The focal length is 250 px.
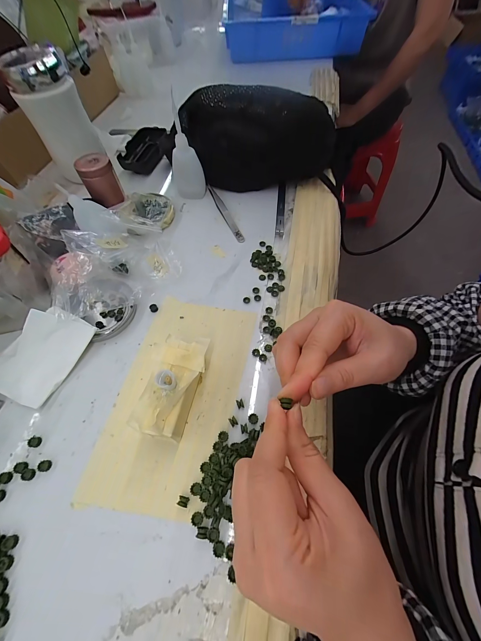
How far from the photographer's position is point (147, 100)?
0.585 m

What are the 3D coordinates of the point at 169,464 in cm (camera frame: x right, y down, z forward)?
(-6.0, 12.1, 21.2)

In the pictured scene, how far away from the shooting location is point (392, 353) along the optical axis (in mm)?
183

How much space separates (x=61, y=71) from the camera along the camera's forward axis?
325 millimetres

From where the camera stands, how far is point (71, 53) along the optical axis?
0.456 m

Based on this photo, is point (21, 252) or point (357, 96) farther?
point (357, 96)

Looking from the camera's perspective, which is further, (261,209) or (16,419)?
(261,209)

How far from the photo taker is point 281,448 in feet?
0.451

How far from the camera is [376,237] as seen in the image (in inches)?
57.32

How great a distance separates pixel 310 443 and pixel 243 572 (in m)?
0.068

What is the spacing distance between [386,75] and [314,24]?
26.7cm

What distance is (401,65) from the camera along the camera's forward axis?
71.9cm

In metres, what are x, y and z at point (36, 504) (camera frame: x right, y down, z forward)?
(-0.161, 0.146, 0.200)

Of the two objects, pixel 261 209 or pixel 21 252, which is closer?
pixel 21 252

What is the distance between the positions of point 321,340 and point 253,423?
10.2cm

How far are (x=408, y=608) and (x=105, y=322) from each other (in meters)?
0.333

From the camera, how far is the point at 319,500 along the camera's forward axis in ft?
0.445

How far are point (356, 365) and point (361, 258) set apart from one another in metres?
1.535

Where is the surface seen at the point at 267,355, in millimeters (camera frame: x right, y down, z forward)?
(27, 35, 259)

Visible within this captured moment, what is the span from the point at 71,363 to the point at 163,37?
862 mm

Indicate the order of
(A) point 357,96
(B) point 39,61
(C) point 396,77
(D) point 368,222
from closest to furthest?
(B) point 39,61 < (C) point 396,77 < (A) point 357,96 < (D) point 368,222

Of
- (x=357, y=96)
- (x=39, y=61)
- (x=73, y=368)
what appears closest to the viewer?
(x=73, y=368)

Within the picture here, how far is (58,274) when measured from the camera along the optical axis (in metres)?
0.286
